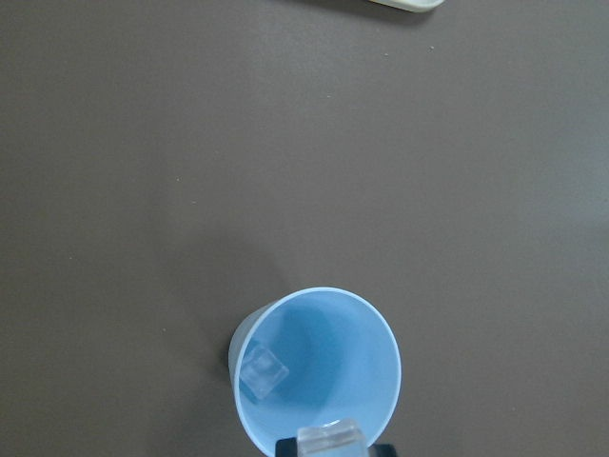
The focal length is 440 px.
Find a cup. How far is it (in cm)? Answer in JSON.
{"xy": [314, 357], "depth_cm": 26.1}
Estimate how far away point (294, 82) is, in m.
0.298
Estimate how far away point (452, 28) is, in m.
0.349
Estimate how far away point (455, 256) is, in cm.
32.0
